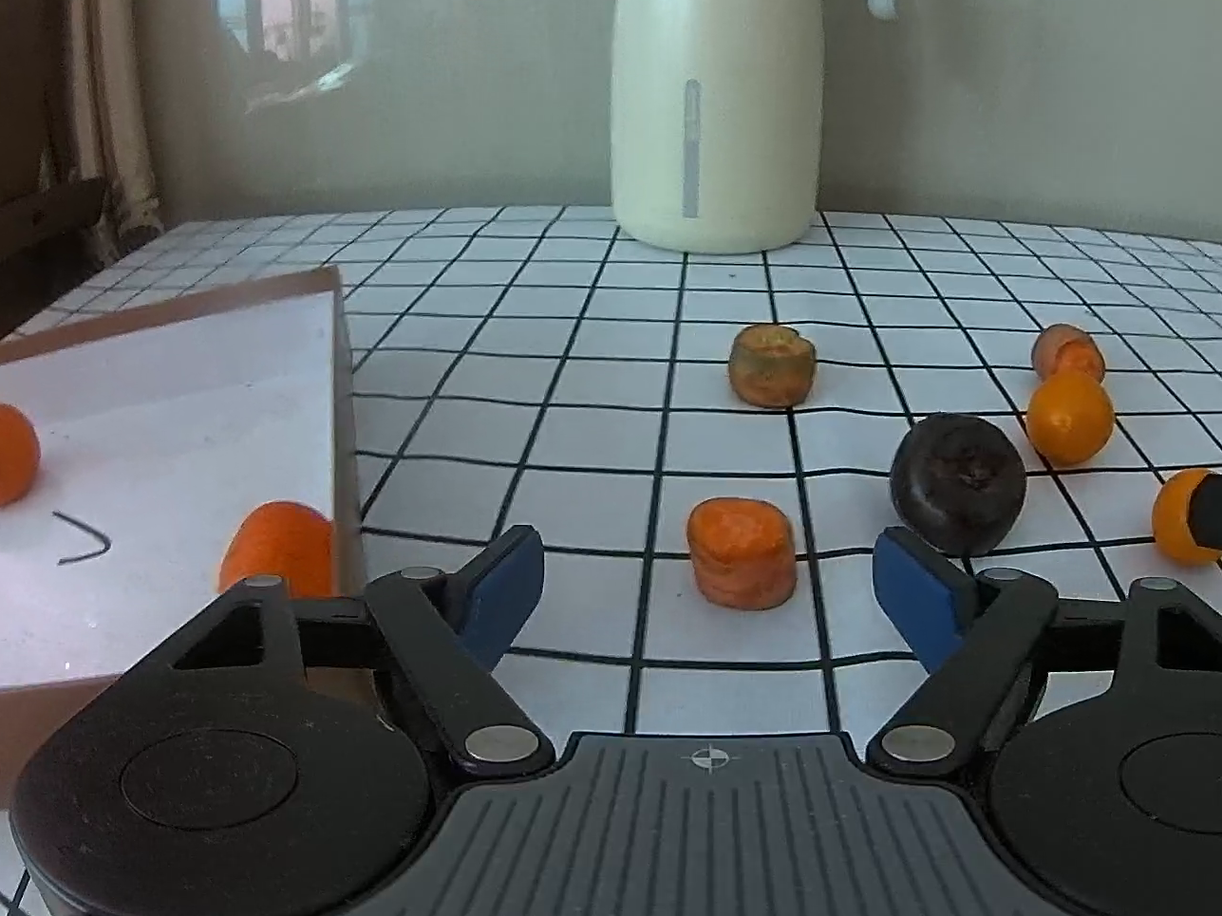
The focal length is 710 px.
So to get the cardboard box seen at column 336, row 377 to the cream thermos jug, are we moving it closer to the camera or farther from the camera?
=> Farther.
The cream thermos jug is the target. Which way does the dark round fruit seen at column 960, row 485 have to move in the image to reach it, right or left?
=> Left.
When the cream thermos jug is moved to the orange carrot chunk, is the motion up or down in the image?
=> Down.
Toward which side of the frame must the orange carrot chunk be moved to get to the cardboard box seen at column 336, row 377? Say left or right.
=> Left.
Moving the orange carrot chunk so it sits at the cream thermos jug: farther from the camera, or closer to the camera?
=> Farther.
